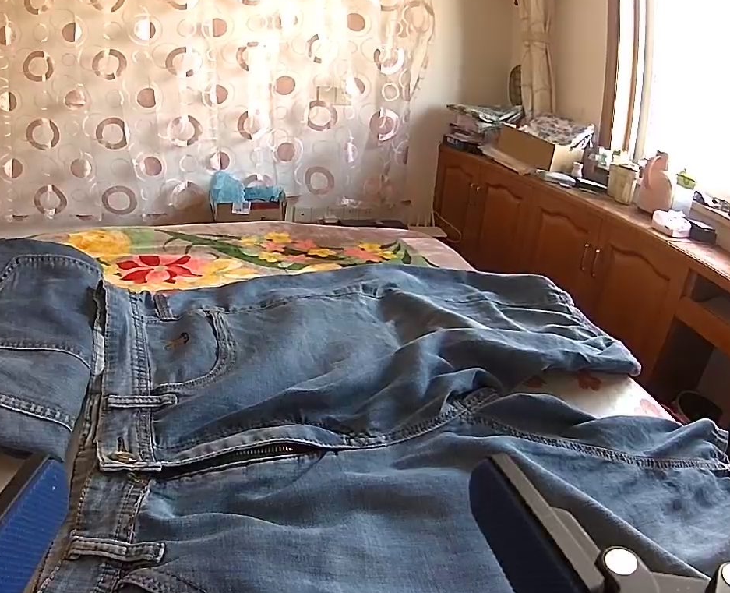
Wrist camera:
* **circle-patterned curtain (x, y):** 186,76
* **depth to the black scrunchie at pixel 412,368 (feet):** No black scrunchie visible
